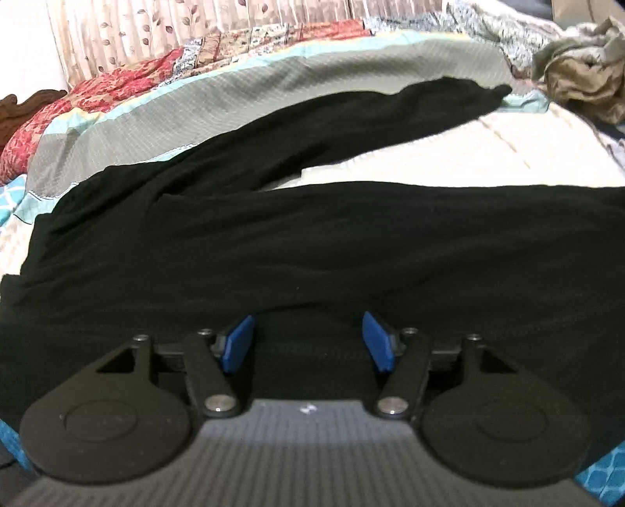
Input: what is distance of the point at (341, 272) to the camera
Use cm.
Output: 14.7
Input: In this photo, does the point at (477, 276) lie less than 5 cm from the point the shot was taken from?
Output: No.
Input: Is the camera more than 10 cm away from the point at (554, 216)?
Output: Yes.
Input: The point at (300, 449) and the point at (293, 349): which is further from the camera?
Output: point at (293, 349)
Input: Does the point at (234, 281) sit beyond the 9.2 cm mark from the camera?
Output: Yes.
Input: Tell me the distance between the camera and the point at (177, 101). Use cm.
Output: 57.5
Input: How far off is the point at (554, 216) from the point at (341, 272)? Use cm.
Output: 15.5
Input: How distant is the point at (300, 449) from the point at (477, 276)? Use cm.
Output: 12.1
